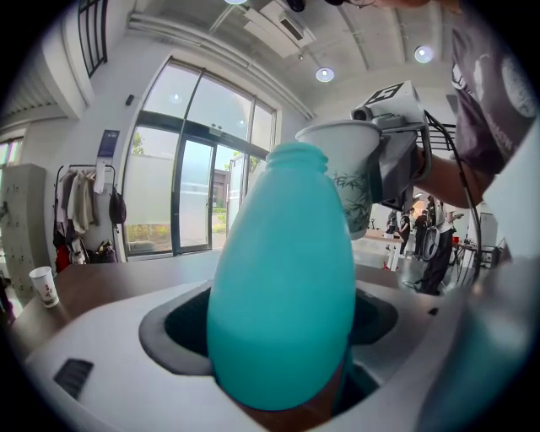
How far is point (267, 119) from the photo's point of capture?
103.76 inches

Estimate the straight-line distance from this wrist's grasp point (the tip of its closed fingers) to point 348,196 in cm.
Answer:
12.2

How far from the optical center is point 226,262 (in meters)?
0.064

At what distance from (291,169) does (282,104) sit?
3.427 m

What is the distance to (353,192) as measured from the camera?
14.2 centimetres

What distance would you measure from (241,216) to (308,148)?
59 mm

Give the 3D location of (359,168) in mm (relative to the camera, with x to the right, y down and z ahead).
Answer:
(107, -60, 134)

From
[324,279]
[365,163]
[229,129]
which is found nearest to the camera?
[324,279]

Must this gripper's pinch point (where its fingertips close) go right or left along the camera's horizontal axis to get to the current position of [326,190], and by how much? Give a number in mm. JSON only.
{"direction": "right", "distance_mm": 24}

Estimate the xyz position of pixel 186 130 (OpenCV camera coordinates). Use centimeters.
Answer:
(-132.2, -134.5, 153.5)

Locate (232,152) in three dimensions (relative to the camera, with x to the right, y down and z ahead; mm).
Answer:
(-780, -1273, 2296)

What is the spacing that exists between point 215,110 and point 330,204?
2.827 meters

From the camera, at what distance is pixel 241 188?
2.478m

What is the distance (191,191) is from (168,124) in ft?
3.651

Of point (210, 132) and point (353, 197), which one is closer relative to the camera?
point (353, 197)

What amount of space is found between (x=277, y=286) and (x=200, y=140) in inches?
95.98

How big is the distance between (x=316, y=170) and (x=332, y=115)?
382.2 cm

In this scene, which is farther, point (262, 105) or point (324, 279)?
point (262, 105)

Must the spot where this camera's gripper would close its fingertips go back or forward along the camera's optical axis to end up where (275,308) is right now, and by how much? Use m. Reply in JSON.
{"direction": "back", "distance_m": 0.059}

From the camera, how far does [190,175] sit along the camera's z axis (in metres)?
1.818

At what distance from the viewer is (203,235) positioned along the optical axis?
6.919 feet

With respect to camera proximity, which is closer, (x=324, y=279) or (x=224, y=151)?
(x=324, y=279)

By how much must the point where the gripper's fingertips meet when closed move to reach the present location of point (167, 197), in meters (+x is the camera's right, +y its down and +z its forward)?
(-1.597, -0.354, 1.498)

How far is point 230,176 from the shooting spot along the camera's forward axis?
2387mm

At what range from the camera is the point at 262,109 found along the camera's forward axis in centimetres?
239.1

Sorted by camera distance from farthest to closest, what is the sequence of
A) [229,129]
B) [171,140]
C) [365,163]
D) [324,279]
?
[229,129] > [171,140] > [365,163] > [324,279]

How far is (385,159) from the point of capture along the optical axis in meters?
0.106
